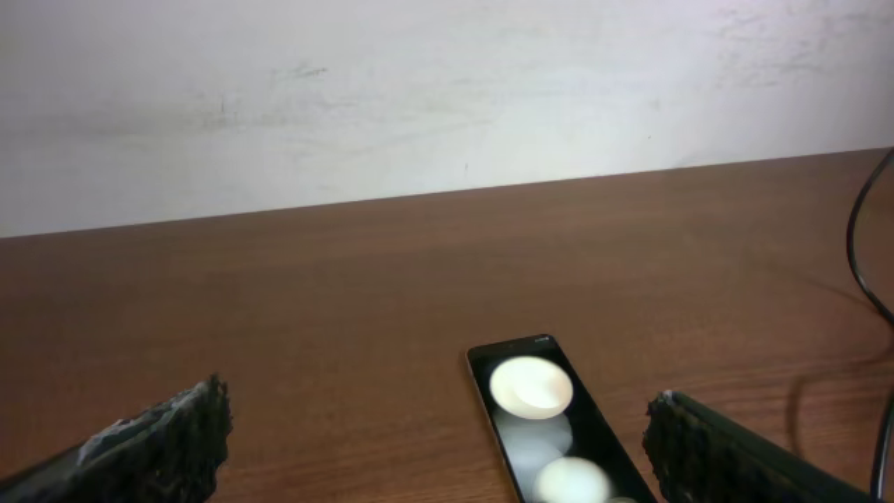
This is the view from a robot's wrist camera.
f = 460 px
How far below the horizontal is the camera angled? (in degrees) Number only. 30
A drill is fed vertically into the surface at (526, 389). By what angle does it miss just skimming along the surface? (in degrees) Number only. 89
